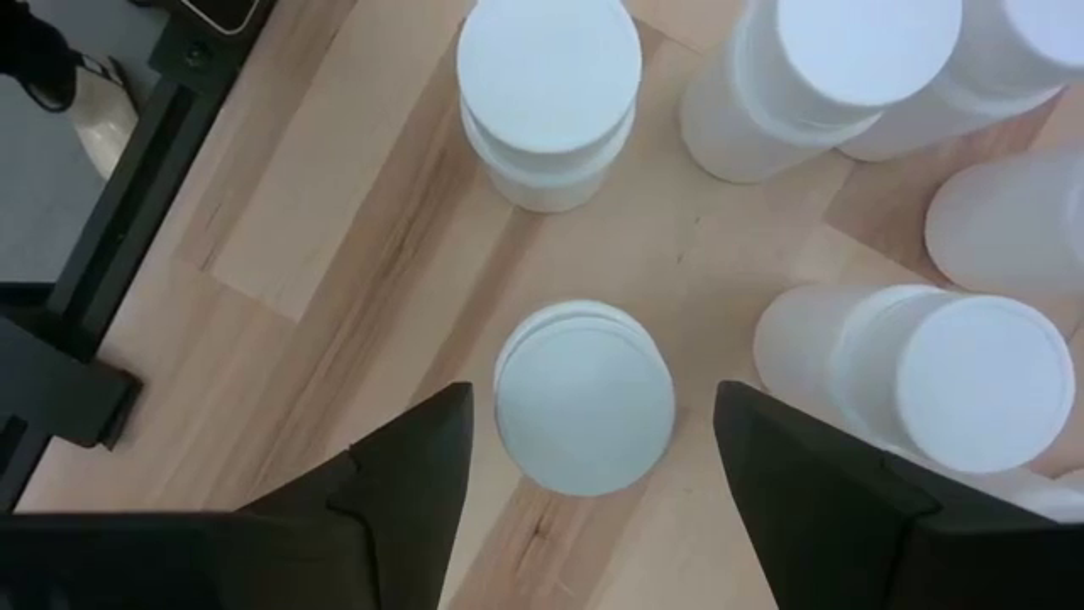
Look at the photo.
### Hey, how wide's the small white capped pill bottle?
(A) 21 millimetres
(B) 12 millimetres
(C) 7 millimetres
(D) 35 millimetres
D

